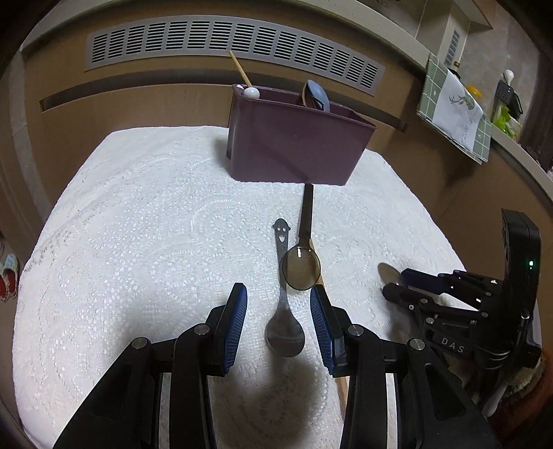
<question>Depth-wise, which is further back, the steel spoon at pixel <283, 331> or the purple caddy at pixel <297, 145>?</question>
<answer>purple caddy</answer>
<question>Say whether the point at <427, 100> sits closer to the lens than the point at <273, 319> does.</question>
<answer>no</answer>
<question>What's the distance to the point at <130, 124> from the camera position in cm?</question>
<answer>29.4</answer>
<question>Given the point at <402, 357> and the point at <259, 258>, return the one farther from the camera.</question>
<answer>point at <259, 258></answer>
<question>Estimate the distance between the camera and the point at <165, 245>. In cm, please.</question>
<answer>16.8</answer>
<question>What is the depth value of the point at <221, 379> in cm?</question>
<answer>11.0</answer>
